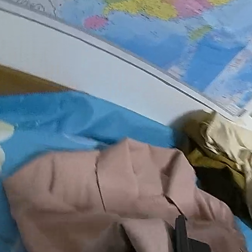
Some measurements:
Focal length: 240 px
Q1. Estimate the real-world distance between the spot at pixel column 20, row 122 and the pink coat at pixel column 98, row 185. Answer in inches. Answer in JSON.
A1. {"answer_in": 6.2}

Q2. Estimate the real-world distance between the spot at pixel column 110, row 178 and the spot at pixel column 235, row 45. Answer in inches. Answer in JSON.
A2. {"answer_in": 14.6}

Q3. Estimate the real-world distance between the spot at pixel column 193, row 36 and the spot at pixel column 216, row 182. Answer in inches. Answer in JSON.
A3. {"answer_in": 12.8}

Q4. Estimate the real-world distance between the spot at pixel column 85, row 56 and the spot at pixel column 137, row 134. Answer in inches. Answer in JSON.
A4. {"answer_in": 7.8}

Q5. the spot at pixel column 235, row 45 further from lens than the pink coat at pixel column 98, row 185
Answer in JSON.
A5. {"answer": true}

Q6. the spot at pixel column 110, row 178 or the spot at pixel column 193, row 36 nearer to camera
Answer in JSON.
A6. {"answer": "spot at pixel column 110, row 178"}

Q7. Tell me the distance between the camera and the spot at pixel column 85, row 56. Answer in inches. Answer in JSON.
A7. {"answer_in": 17.1}

